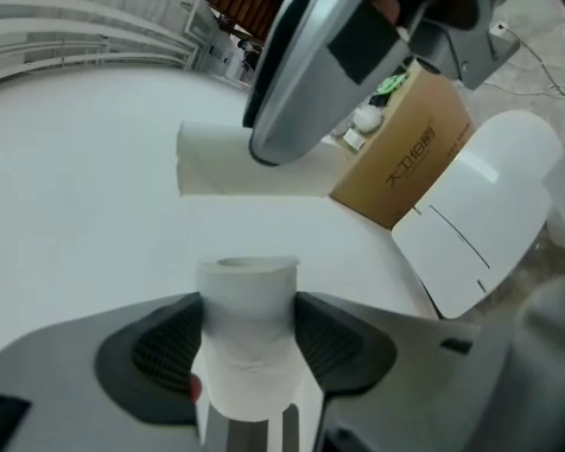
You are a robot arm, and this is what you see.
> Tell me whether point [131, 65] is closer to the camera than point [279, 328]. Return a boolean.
False
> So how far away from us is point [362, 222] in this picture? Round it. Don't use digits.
Eighty-nine centimetres.
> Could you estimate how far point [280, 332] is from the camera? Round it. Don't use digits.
Nine centimetres.
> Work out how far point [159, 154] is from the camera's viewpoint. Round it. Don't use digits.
Forty centimetres.
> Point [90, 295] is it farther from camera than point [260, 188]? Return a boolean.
True
